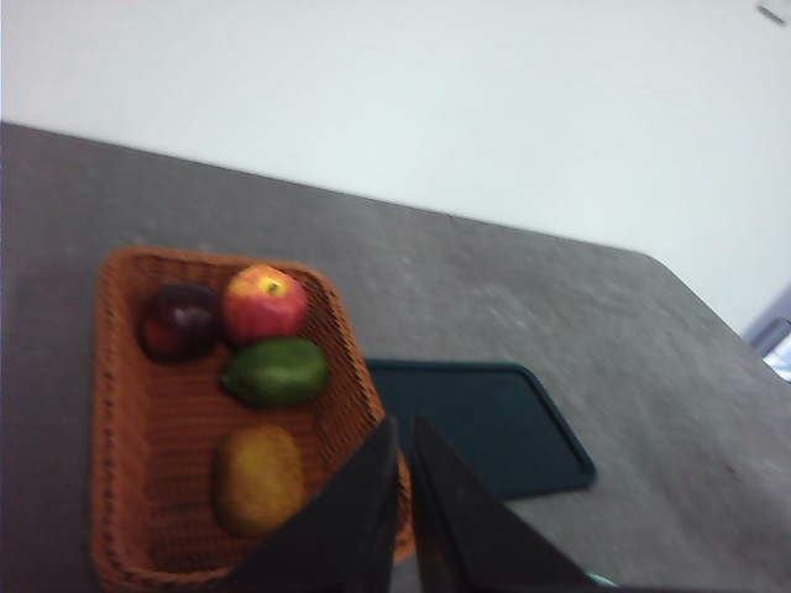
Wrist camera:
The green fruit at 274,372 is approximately 0.053m in width.
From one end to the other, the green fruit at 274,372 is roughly 0.083m.
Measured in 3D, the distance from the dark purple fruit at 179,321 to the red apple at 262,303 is 0.064m.
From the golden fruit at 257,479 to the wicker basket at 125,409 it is 0.097m.
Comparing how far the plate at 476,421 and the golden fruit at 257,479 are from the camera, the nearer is the golden fruit.
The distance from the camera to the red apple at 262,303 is 0.457m.
